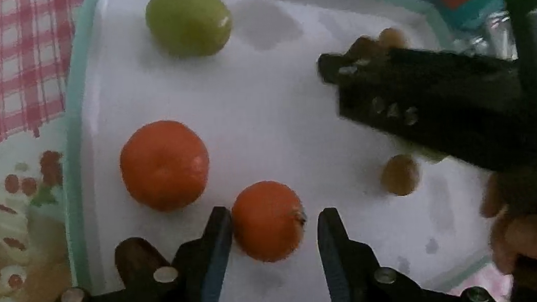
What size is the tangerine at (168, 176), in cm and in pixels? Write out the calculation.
True size: about 3.7 cm
Opposite edges: (151, 123), (179, 208)
Size in pixels = sqrt((179 - 151)^2 + (208 - 123)^2) = 89 px
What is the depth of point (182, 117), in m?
0.16
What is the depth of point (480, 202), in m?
0.22
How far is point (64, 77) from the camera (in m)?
0.15
